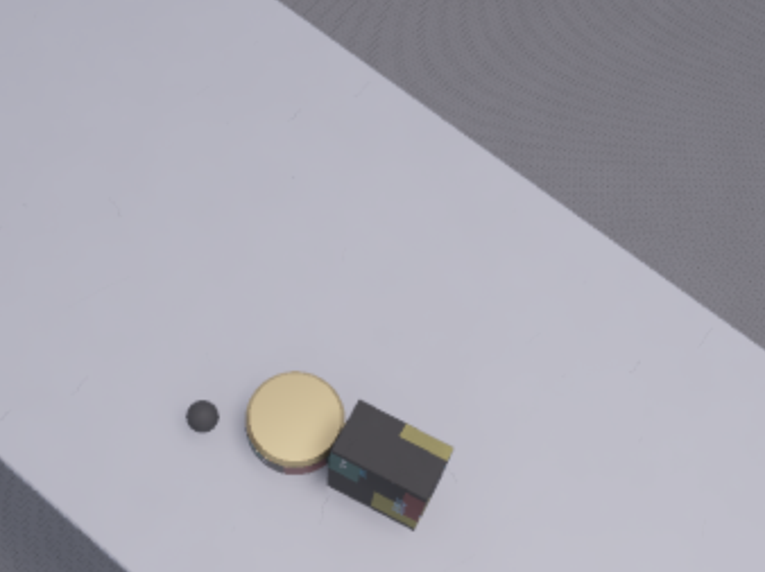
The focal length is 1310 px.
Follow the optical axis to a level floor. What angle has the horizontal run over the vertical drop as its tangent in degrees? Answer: ~23°
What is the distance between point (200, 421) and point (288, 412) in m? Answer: ~0.076 metres
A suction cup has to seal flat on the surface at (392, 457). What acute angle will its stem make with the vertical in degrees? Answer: ~0°
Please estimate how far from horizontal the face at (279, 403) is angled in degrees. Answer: ~0°
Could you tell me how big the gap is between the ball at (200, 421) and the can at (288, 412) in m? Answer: ~0.023 metres
